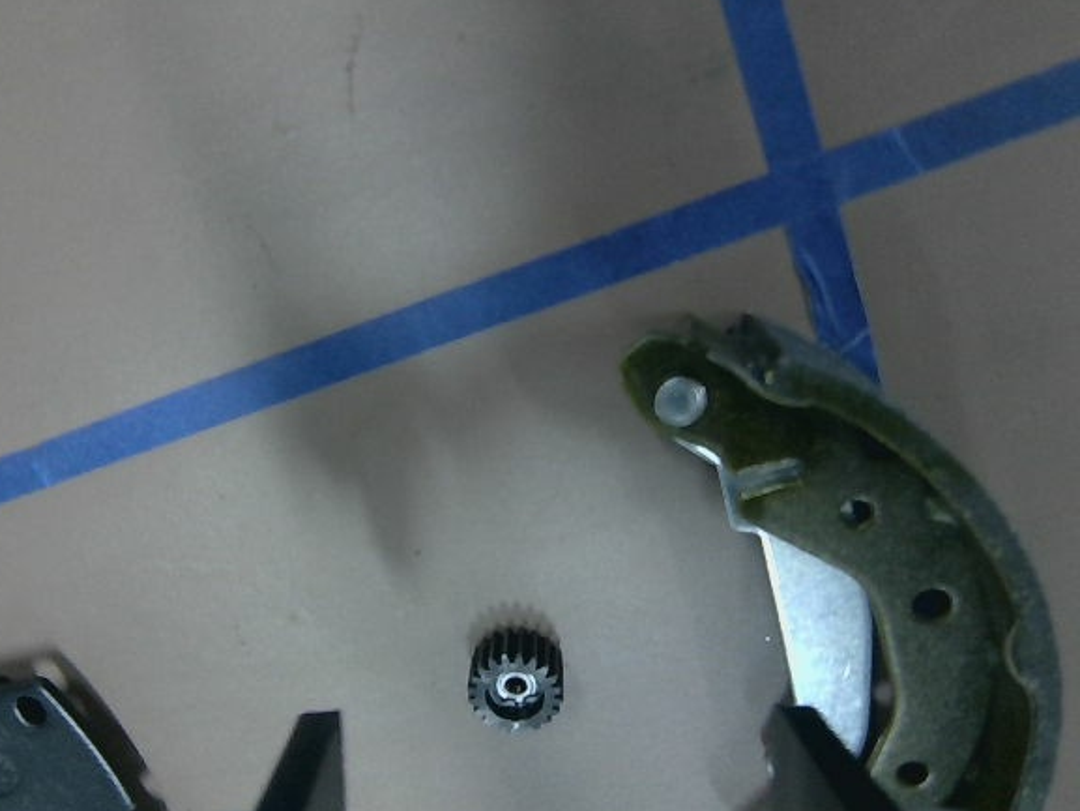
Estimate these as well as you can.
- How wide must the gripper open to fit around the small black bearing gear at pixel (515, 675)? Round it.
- 2 cm
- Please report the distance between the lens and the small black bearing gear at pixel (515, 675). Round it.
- 20 cm
